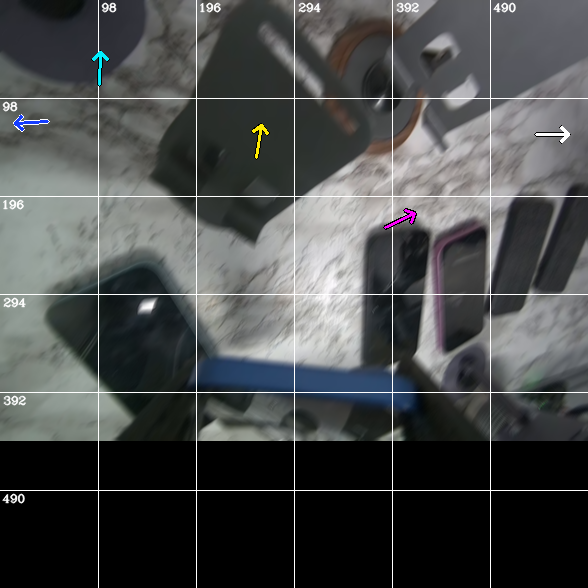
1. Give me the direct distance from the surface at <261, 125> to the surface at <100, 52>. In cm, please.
12.2
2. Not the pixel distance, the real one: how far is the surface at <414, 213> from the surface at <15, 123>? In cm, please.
29.3
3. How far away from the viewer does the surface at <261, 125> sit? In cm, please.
8.9
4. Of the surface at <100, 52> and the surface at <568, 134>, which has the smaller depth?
surface at <100, 52>
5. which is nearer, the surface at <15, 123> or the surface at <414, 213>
surface at <15, 123>
